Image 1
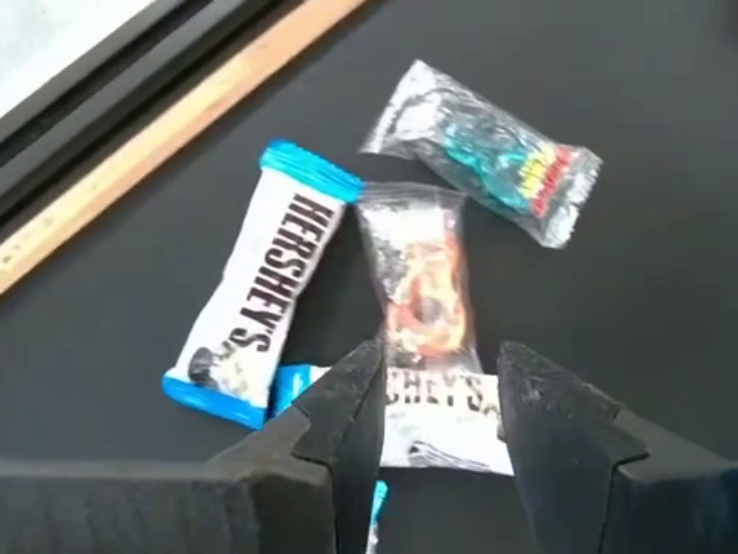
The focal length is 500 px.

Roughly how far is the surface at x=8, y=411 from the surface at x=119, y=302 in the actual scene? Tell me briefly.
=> That's roughly 1.9in.
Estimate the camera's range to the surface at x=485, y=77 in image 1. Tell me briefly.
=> About 7.1in.
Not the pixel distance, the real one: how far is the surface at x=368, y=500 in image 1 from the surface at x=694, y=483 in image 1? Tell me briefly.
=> Best guess: 2.0in.
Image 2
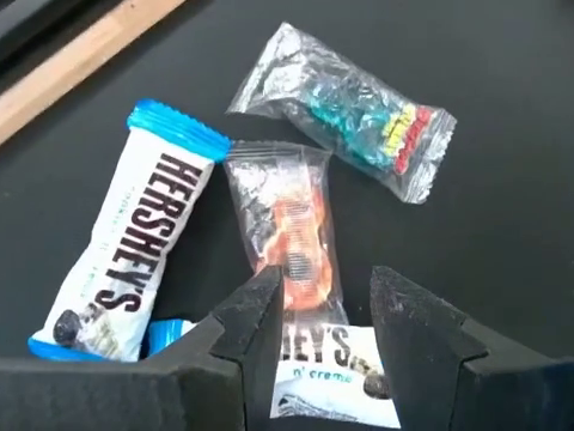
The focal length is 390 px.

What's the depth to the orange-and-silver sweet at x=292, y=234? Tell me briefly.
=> The orange-and-silver sweet at x=292, y=234 sits about 5.2in away.
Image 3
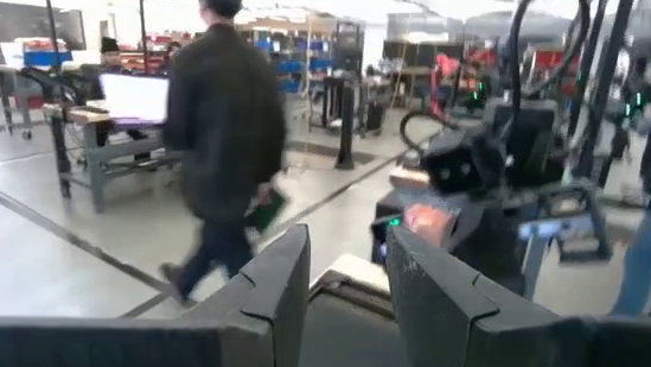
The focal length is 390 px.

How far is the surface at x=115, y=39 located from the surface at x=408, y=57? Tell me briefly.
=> Estimated: 156.9in.
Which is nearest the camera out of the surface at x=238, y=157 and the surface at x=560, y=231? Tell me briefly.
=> The surface at x=560, y=231 is the nearer one.
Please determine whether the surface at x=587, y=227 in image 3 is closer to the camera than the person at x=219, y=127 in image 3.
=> yep
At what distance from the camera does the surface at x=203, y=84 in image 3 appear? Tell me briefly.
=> It's about 56.7in away.
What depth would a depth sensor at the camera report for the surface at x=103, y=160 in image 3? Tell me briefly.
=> The camera is 128.3in from the surface at x=103, y=160 in image 3.
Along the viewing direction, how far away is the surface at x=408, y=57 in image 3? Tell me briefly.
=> I'd say 226.8in.
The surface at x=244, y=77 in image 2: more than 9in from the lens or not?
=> nope
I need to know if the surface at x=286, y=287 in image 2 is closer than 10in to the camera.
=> yep
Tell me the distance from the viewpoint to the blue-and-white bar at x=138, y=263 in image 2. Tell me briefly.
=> 4.8in or so.
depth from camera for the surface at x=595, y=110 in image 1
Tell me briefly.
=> Approximately 7.0in.
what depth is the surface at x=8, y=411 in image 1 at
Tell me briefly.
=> The camera is 6.6in from the surface at x=8, y=411 in image 1.
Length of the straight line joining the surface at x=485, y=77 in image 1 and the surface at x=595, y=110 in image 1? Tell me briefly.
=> Looks like 1.7in.
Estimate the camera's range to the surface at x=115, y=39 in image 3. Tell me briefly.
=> Somewhere near 178.0in.
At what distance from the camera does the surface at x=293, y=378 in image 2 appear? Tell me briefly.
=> About 4.8in.
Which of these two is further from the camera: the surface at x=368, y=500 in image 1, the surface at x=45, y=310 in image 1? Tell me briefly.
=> The surface at x=45, y=310 in image 1 is deeper.
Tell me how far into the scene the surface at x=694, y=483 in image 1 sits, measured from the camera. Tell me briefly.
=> Roughly 1.8in from the viewpoint.
